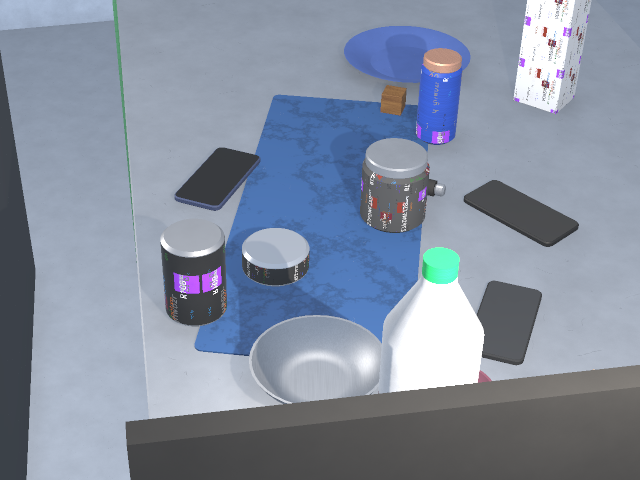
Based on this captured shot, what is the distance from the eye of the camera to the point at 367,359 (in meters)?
1.251

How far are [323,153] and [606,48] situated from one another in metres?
0.624

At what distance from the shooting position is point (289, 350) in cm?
126.9

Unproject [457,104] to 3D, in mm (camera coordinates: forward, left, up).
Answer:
(1639, -203, 200)

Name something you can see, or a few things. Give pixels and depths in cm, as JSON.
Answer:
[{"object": "jar", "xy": [439, 96], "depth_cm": 161.3}, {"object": "phone", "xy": [217, 179], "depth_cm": 156.2}]

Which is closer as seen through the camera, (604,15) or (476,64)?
(476,64)

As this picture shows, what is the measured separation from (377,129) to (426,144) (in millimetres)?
83

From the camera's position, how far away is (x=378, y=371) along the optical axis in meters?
1.224

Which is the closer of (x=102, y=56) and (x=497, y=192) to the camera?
(x=497, y=192)

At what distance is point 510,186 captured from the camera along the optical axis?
1584 millimetres

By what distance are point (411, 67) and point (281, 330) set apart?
0.743 meters

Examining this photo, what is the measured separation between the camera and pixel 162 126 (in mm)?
1699

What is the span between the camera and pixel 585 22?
1718 mm

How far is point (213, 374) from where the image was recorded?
4.112 feet

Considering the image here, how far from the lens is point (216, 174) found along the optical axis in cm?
157.3

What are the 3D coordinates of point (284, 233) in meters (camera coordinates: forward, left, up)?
(1.414, 0.045, 0.008)

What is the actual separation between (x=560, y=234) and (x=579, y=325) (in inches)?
6.98

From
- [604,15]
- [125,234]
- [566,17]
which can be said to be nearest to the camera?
[566,17]
